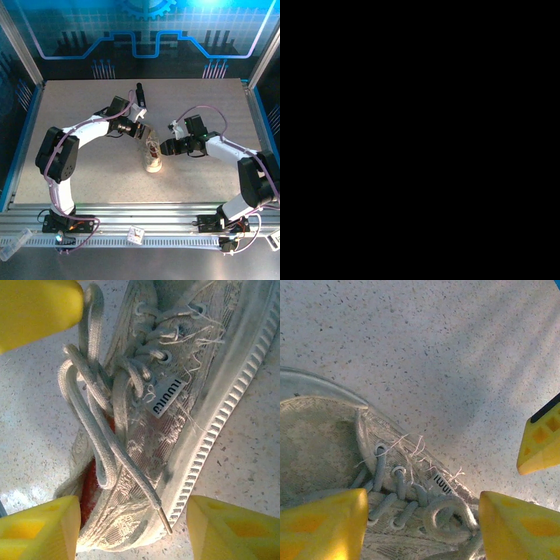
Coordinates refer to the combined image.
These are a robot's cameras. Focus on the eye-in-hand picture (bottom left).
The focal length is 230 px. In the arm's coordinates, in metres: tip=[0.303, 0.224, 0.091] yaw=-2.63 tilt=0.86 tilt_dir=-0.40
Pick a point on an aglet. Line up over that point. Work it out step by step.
Aglet: pixel (163, 518)
Going straight down, the gripper lands at: (201, 488)
Offset right in the picture ≈ -0.013 m
Offset up in the picture ≈ -0.015 m
Picture right, in the arm's axes = (cos(yaw), sin(yaw)) = (cos(-2.63), sin(-2.63)) = (-0.872, -0.490)
Picture up, in the arm's axes = (-sin(yaw), cos(yaw)) = (0.490, -0.872)
Move = offset right · picture right + offset up · picture up = -0.013 · (-0.872, -0.490) + (-0.015) · (0.490, -0.872) = (0.004, 0.019) m
Target = tip + move = (0.303, 0.224) + (0.004, 0.019) = (0.307, 0.243) m
Distance to move = √(0.004² + 0.019²) = 0.019 m
Lined up before moving (within 0.02 m)? 0.019 < 0.02, so yes
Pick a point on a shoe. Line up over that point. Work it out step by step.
Shoe: pixel (176, 426)
Going straight down, the gripper lands at: (201, 488)
Offset right in the picture ≈ 0.005 m, ignoring height (the point only appears left of the landing spot because of the viewpoint)
Offset up in the picture ≈ 0.037 m
Picture right, in the arm's axes = (cos(yaw), sin(yaw)) = (cos(-2.63), sin(-2.63)) = (-0.872, -0.490)
Picture up, in the arm's axes = (-sin(yaw), cos(yaw)) = (0.490, -0.872)
Move = offset right · picture right + offset up · picture up = 0.005 · (-0.872, -0.490) + 0.037 · (0.490, -0.872) = (0.014, -0.035) m
Target = tip + move = (0.303, 0.224) + (0.014, -0.035) = (0.317, 0.189) m
Distance to move = √(0.014² + (-0.035)²) = 0.038 m
Lined up before moving (within 0.02 m)? 0.038 ≥ 0.02, so no
